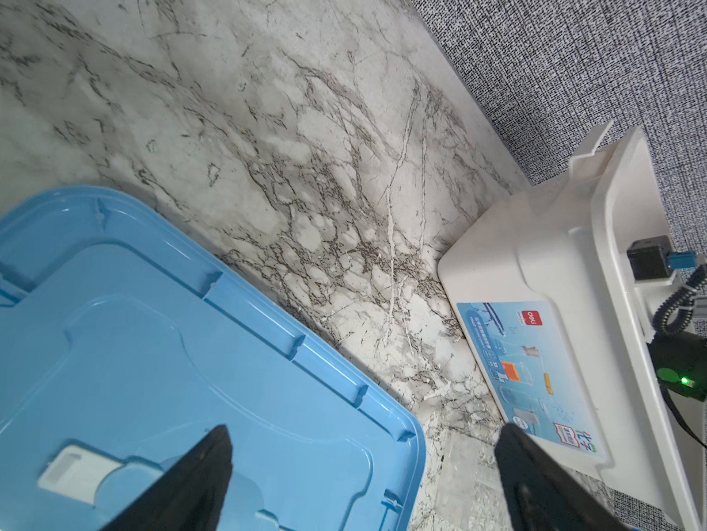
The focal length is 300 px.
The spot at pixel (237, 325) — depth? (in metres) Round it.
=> Around 0.21 metres.
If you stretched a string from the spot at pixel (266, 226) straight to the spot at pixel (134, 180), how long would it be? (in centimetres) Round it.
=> Estimated: 9 centimetres.
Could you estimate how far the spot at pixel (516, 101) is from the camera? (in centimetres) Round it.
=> About 48 centimetres.
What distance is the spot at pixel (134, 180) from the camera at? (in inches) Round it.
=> Roughly 8 inches.
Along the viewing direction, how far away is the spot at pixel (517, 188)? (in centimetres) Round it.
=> The camera is 50 centimetres from the spot at pixel (517, 188).
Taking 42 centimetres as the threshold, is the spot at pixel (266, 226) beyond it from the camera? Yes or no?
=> No
